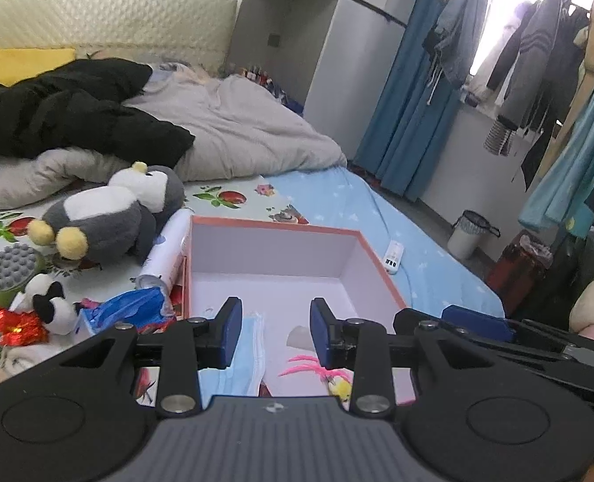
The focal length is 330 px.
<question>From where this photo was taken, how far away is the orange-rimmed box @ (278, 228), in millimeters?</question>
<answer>Maybe 552 millimeters.</answer>
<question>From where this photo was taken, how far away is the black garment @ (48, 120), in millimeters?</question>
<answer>Maybe 543 millimeters.</answer>
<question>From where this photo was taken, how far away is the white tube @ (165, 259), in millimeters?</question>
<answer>Maybe 498 millimeters.</answer>
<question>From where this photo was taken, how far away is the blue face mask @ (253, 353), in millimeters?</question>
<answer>Maybe 444 millimeters.</answer>
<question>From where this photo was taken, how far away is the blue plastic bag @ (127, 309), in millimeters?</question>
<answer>Maybe 400 millimeters.</answer>
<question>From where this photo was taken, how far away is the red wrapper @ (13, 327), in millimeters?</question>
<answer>Maybe 324 millimeters.</answer>
